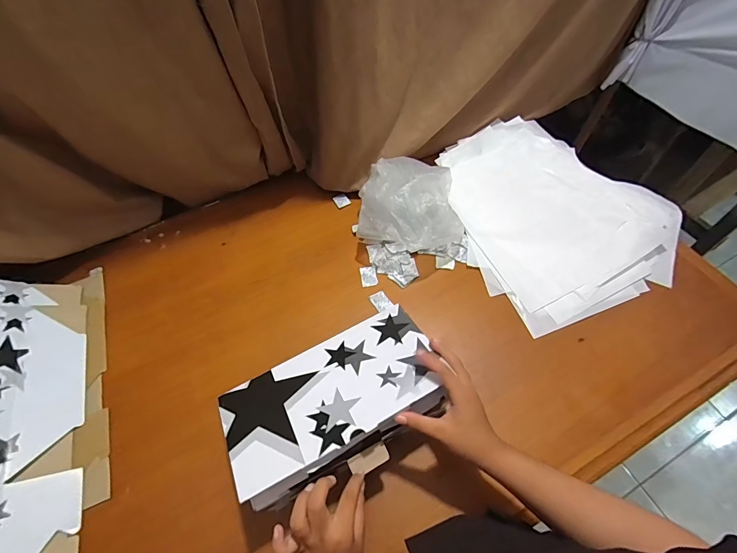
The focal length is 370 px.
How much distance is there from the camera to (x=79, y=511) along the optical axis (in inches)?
20.17

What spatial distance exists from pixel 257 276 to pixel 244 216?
0.161 metres

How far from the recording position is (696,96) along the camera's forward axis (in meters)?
0.865

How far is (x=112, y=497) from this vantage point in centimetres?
52.0

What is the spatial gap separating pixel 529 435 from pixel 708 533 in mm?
969

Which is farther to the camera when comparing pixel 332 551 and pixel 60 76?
pixel 60 76

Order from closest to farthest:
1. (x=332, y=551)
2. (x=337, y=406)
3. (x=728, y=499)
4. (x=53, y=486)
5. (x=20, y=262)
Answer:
(x=332, y=551) → (x=337, y=406) → (x=53, y=486) → (x=20, y=262) → (x=728, y=499)

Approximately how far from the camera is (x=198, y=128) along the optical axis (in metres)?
0.622

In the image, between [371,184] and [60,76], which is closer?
[60,76]

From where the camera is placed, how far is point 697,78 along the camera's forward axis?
2.653 ft

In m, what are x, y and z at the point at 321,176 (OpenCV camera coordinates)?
(-0.095, -0.203, 0.758)

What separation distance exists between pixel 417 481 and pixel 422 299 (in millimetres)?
288

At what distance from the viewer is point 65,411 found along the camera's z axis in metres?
0.575

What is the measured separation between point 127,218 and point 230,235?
194 mm

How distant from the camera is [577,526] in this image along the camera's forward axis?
1.163 ft

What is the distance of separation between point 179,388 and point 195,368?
0.038m

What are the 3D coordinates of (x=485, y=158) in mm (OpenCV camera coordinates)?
(250, -251, 799)

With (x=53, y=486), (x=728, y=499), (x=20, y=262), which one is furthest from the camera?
(x=728, y=499)

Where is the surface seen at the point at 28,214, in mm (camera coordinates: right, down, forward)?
(-559, -102, 614)

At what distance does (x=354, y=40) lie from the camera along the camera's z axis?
543 mm

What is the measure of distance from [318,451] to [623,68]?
1.085m

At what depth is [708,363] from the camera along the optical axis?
1.886 feet

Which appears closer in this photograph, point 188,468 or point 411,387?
point 411,387
